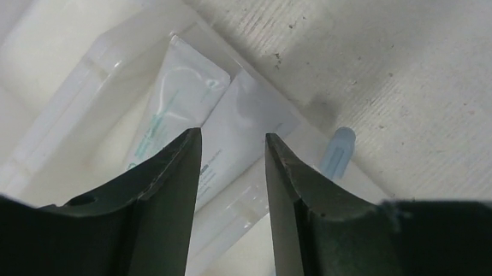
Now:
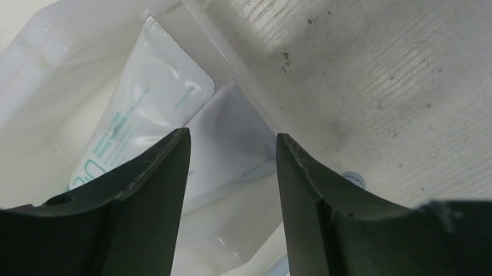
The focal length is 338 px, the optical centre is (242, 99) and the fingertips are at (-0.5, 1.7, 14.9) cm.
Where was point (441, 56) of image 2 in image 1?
[391, 36]
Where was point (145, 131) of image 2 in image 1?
[176, 127]
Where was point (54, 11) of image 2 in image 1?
[111, 34]
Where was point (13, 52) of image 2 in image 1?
[79, 69]
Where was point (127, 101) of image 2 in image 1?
[161, 104]
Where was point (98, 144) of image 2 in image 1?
[139, 147]
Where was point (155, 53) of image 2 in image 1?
[180, 62]
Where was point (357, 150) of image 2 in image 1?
[345, 121]
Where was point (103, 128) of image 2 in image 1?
[142, 132]
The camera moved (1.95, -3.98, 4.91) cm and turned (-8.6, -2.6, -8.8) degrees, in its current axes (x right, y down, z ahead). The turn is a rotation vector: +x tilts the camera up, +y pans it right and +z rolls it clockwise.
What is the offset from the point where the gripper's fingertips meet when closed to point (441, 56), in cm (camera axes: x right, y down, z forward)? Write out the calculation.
Same point in image 1: (391, 36)
Lens distortion: small
With the camera's turn undone = (391, 36) rotated by (8.6, 2.6, 8.8) degrees = (428, 6)
Parallax in y = 6 − 56 = -50 px
Pixels from centre = 6 − 99 = -93 px
Depth = (focal length × move down − pixels from centre × move ahead) ÷ parallax = (338 × (-3.98) − (-93) × 4.91) ÷ (-50) = (-1345.24 − (-456.63)) ÷ (-50) = -888.61 ÷ (-50) = 17.8 cm
Right of the camera ≈ 10.6 cm
Down from the camera ≈ -2.3 cm
From the fingertips = (right, down, depth) − fingertips = (10.6, -2.3, 17.8) − (-0.5, 1.7, 14.9) = (11.1, -4.0, 2.9) cm
Between the fingers? no
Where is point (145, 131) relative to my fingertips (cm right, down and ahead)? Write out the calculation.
Same point in image 1: (176, 127)
Lens distortion: small
With the camera's turn undone = (176, 127) rotated by (8.6, 2.6, 8.8) degrees = (192, 67)
Parallax in y = 67 − 131 = -64 px
Pixels from centre = 67 − 99 = -32 px
Depth = (focal length × move down − pixels from centre × move ahead) ÷ parallax = (338 × (-3.98) − (-32) × 4.91) ÷ (-64) = (-1345.24 − (-157.12)) ÷ (-64) = -1188.12 ÷ (-64) = 18.6 cm
Right of the camera = (x − centre x) × depth ÷ focal length = (145 − 242) × 18.6 ÷ 338 = -5.3 cm
Down from the camera = (y − centre y) × depth ÷ focal length = (131 − 99) × 18.6 ÷ 338 = 1.8 cm
From the fingertips = (right, down, depth) − fingertips = (-5.3, 1.8, 18.6) − (-0.5, 1.7, 14.9) = (-4.8, 0.1, 3.7) cm
Between the fingers? no
